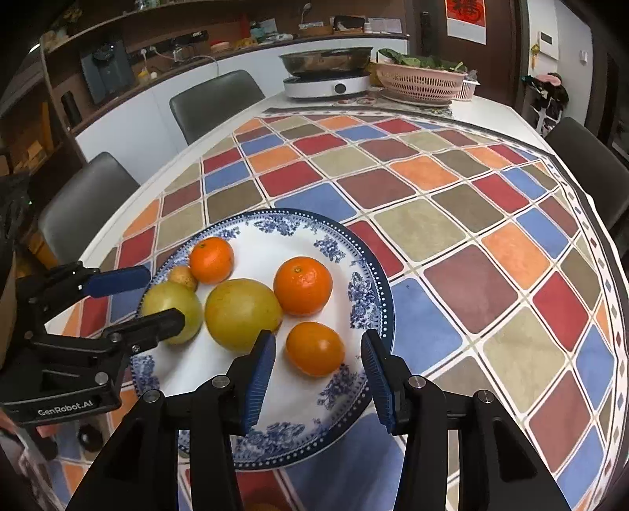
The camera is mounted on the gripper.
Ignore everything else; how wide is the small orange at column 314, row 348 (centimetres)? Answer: 3.5 centimetres
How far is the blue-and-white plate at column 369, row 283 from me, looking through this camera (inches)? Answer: 6.5 inches
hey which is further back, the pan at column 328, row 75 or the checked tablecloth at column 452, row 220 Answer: the pan
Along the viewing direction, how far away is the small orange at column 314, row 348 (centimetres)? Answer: 12.9 centimetres
